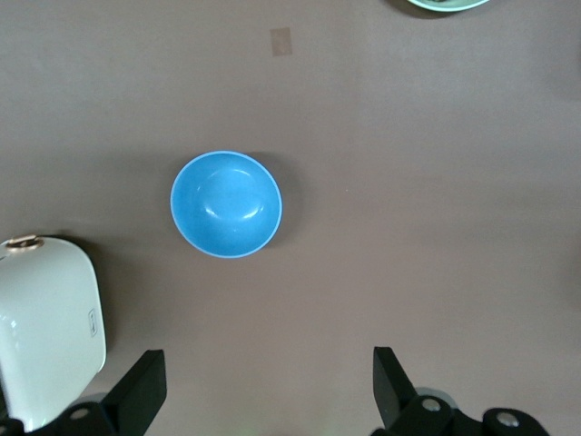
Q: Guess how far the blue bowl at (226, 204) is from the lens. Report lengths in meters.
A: around 0.474 m
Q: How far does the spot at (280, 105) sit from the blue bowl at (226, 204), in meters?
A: around 0.147 m
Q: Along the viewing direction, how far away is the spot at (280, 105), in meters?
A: around 0.442 m
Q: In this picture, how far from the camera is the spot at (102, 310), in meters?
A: around 0.536 m
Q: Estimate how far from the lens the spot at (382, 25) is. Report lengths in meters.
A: around 0.414 m
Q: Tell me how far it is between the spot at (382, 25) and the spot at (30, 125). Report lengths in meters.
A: around 0.458 m
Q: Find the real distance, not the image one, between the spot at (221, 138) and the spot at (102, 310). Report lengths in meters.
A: around 0.326 m
